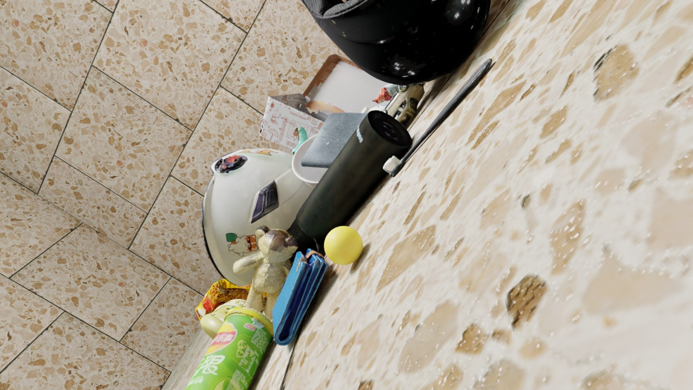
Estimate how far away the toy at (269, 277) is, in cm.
72.0
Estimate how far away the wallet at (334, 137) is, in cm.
75.5
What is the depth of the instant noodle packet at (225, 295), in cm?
95.8
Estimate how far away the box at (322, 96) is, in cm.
96.6
